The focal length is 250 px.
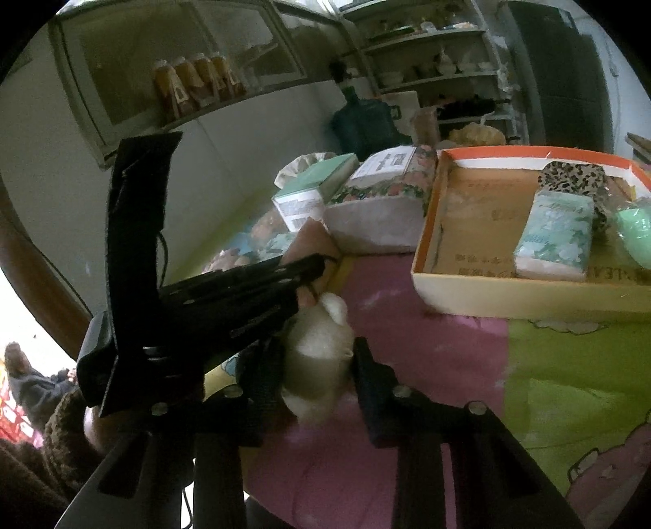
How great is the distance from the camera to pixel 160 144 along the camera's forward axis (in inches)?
3.10

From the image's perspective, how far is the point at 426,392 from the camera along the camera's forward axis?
11.1 centimetres

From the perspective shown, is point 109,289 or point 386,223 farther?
point 386,223

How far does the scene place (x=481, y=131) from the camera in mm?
835

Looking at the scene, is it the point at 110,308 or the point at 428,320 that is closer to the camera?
the point at 110,308

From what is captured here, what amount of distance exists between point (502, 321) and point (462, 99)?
2.13m

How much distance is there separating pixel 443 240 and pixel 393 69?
2.06 meters

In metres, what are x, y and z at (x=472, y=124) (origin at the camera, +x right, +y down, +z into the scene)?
(0.732, -0.742, 0.885)

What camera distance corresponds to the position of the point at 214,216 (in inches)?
20.23

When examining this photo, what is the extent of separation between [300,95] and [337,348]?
974 millimetres

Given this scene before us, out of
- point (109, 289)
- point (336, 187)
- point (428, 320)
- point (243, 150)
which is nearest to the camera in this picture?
point (109, 289)

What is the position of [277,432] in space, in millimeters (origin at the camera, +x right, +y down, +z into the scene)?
(-26, 92, 128)

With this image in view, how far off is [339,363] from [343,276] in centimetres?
12.0

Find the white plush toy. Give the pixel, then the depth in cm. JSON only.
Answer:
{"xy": [317, 358], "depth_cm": 9.9}

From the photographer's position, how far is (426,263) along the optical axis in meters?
0.15

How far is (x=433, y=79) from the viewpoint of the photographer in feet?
3.97

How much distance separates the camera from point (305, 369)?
9.9cm

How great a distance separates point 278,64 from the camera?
0.79 meters
